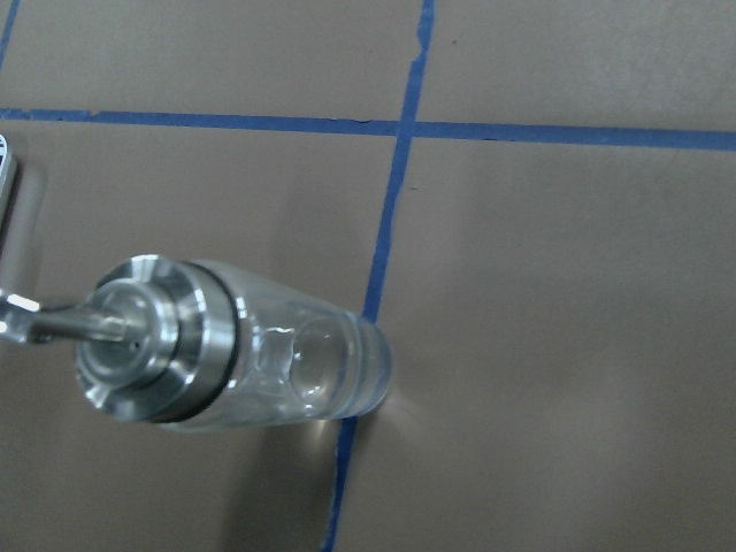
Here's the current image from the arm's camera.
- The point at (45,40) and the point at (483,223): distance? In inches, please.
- The estimated distance from the point at (483,223) to the point at (45,40) is 16.4 inches.
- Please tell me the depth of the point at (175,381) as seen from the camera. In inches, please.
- In this image, the depth of the point at (175,381) is roughly 6.3 inches.
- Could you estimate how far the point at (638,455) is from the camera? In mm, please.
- Looking through the camera, the point at (638,455) is about 258 millimetres away.
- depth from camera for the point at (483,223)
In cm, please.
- Relative to the camera, the point at (483,223) sits at a depth of 30.2 centimetres.
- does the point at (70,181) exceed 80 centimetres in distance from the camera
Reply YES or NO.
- NO
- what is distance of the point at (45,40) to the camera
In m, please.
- Along the camera's viewing axis, the point at (45,40) is 0.458 metres out.
